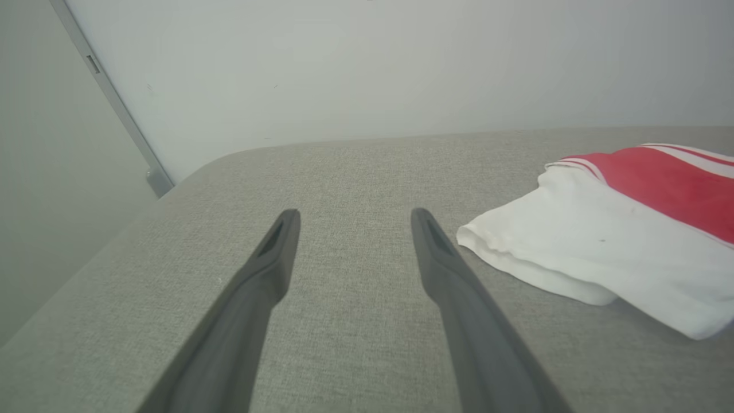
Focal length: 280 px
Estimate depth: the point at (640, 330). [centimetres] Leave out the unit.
13.6

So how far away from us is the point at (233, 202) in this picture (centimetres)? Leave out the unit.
30.3

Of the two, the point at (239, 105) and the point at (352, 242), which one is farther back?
point at (239, 105)

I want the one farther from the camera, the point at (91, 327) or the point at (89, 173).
point at (89, 173)

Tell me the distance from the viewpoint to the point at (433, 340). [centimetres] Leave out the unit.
15.1

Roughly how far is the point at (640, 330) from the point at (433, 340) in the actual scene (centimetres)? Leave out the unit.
10.7

